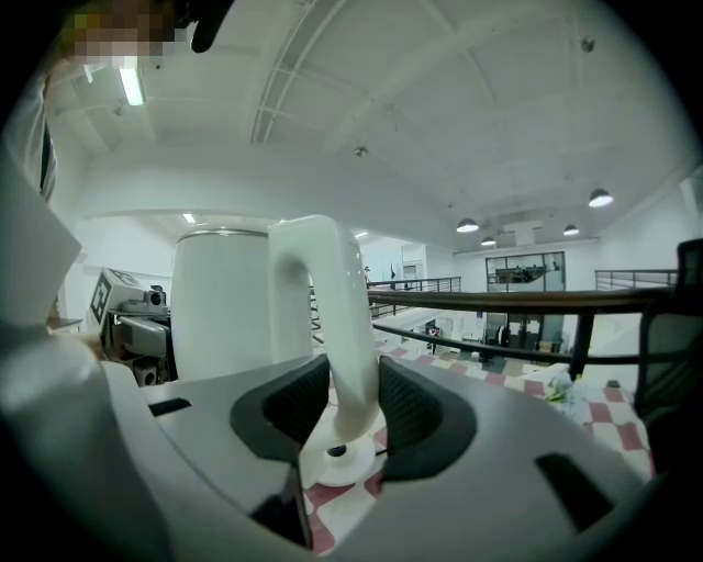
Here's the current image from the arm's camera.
### The surface at (343, 183) to the surface at (220, 176), how far? In meters, please. Number only.
2.10

### Tell me the distance from the viewpoint to the surface at (433, 163). In meters, please. Number only.
2.74

### What's the as-the-crow-flies distance from the surface at (497, 260) to the surface at (367, 256)? In meters, please. Number only.
5.21

### How far into the scene is the surface at (472, 190), counting from the camera? In meters, please. Number only.
3.33

### Compute the norm of the vector from the surface at (433, 163) to the surface at (470, 209). In meters, please. Number only.
2.40

### Which one is closer up, the surface at (343, 183) or the surface at (367, 256)?
surface at (343, 183)

### The surface at (220, 176) nearer to the lens than the surface at (497, 260)? (yes/no)
yes

